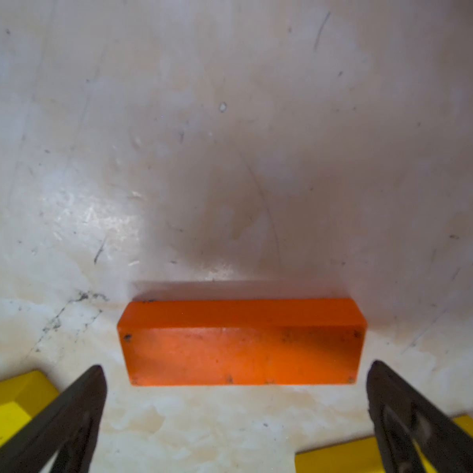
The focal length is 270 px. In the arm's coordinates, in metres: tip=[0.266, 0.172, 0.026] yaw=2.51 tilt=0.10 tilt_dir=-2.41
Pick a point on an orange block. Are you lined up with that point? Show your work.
Orange block: at (240, 343)
Spot straight below the gripper: (231, 370)
Error right in the image ≈ 0.003 m
Error up in the image ≈ 0.012 m
Image right, in the arm's axes = (cos(yaw), sin(yaw)) = (cos(2.51), sin(2.51)) = (-0.807, 0.590)
Image up, in the arm's axes = (-sin(yaw), cos(yaw)) = (-0.590, -0.807)
Move = error right × image right + error up × image up = 0.003 × (-0.807, 0.590) + 0.012 × (-0.590, -0.807) = (-0.010, -0.008) m
Goal = tip + move = (0.266, 0.172) + (-0.010, -0.008) = (0.256, 0.164) m
Distance to move = √((-0.010)² + (-0.008)²) = 0.013 m
Lined up (within 0.02 m)? 0.013 < 0.02, so yes
